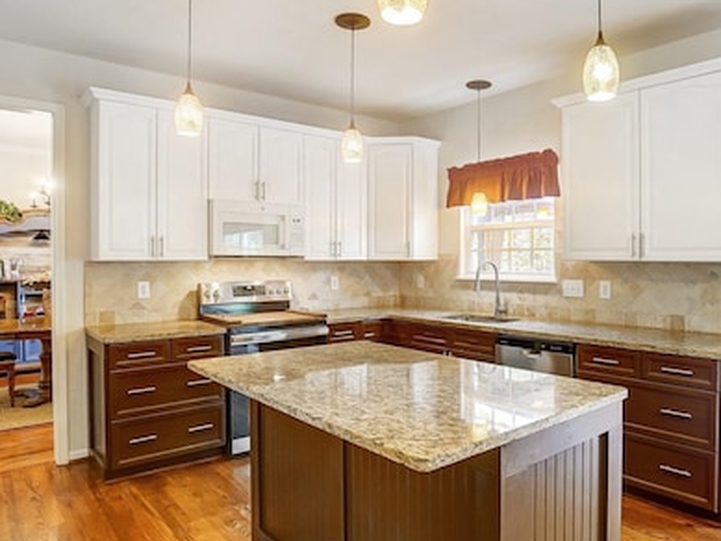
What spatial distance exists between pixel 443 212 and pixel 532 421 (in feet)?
11.7

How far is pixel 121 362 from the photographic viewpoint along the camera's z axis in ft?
11.5

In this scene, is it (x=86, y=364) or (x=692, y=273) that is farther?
(x=86, y=364)

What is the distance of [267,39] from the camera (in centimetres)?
341

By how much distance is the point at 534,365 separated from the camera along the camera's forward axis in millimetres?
3328

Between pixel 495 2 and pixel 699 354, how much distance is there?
203 centimetres

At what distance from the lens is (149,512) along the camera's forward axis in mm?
3097

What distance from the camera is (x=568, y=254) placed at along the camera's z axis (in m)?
3.47

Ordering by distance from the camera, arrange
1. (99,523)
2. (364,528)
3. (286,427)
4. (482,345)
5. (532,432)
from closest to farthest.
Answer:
1. (532,432)
2. (364,528)
3. (286,427)
4. (99,523)
5. (482,345)

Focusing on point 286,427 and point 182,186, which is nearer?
point 286,427

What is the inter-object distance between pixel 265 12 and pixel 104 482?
2834 mm

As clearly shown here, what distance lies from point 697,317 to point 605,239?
2.29 ft

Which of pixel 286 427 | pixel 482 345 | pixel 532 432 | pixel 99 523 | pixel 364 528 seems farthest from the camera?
pixel 482 345

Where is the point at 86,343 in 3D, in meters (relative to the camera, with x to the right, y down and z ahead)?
(-1.75, 0.47, 3.88)

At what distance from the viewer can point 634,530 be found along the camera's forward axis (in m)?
2.58

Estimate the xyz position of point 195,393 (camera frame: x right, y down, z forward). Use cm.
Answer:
(-102, 78, 373)

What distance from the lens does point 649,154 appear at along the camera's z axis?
117 inches

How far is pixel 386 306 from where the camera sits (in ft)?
17.3

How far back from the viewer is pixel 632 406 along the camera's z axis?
2.85 metres

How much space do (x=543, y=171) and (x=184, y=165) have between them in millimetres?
2506

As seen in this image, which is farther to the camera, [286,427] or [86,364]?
[86,364]

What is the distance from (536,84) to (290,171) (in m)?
1.99

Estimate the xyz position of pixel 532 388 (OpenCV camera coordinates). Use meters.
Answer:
(0.59, 0.40, 1.87)
